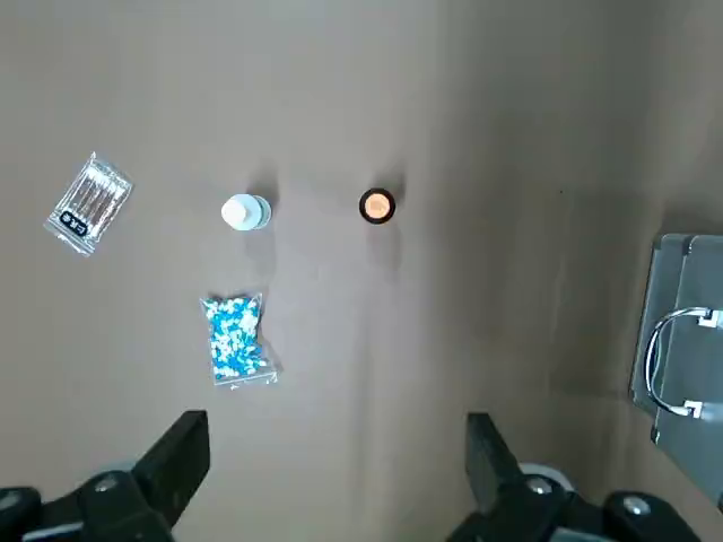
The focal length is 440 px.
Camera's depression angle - 82 deg
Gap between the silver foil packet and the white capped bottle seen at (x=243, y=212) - 17 centimetres
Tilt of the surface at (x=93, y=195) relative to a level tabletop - 0 deg
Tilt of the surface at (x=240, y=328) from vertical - 80 deg
